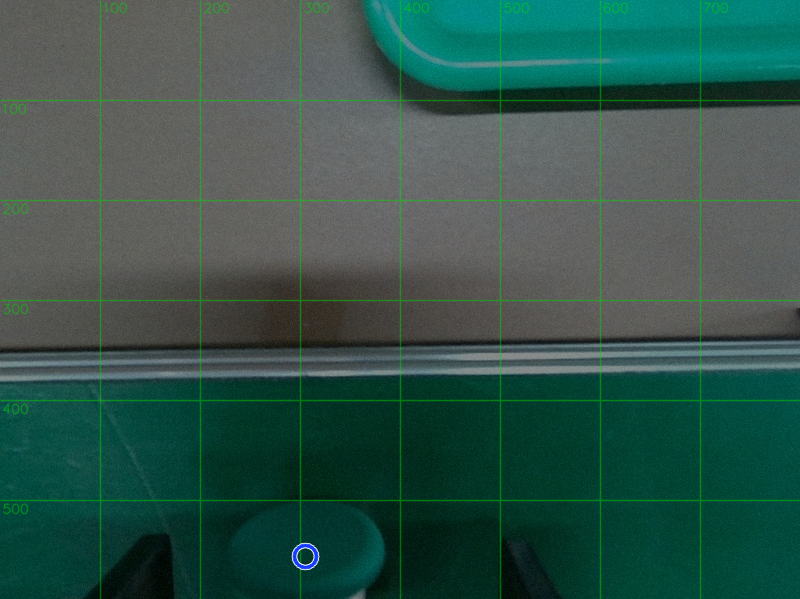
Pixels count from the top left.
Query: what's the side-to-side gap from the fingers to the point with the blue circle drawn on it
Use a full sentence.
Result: The side offset from the fingertips to the point with the blue circle drawn on it works out to 0.3 inches to the left.
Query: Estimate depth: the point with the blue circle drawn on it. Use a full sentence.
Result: From the lens, the point with the blue circle drawn on it is about 5.4 inches away.
